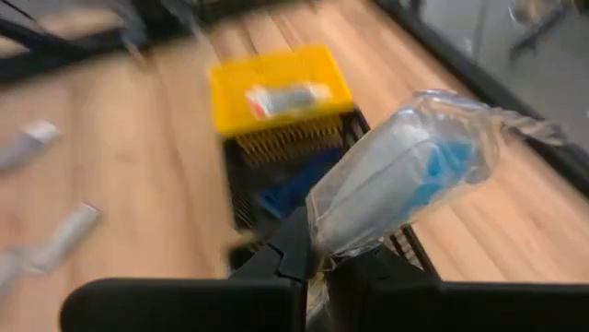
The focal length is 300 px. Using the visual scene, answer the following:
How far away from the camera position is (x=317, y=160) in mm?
340

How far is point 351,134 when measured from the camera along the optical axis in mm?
340

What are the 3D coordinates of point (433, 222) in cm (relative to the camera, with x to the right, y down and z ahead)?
(14.5, 5.6, 30.7)

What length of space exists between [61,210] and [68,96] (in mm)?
203

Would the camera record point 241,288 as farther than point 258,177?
No

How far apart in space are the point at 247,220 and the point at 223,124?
0.110 metres

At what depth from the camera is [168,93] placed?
0.436 meters

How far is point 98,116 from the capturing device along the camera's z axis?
1.380ft

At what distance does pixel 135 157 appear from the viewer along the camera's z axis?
0.377 m

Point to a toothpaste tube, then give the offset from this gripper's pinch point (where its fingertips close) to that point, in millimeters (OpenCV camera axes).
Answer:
(281, 96), offset (-24, -107, 261)

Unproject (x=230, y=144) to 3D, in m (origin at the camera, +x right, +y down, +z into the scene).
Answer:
(-0.066, -0.025, 0.323)

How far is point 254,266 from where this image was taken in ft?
0.211

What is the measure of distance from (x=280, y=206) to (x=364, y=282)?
0.248m

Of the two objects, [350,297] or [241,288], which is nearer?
[241,288]

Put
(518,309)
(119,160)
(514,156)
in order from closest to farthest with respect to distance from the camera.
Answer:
(518,309), (514,156), (119,160)

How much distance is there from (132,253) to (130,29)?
1.235ft

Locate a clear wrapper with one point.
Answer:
[405, 180]

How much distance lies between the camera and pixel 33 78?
1.545ft

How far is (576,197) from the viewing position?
0.310m
